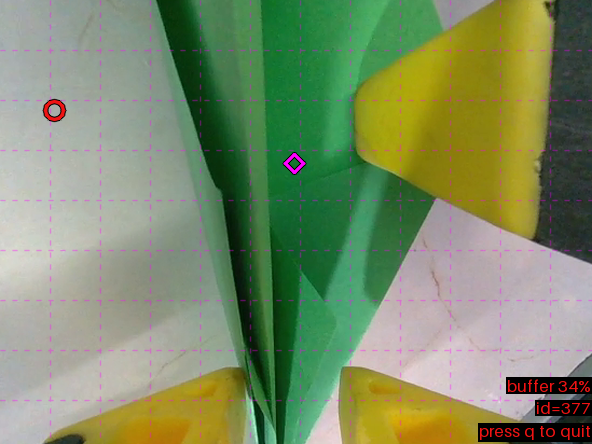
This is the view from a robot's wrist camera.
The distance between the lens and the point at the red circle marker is 9 cm.
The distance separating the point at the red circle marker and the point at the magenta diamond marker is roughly 5 cm.
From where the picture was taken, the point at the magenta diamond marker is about 9 cm away.
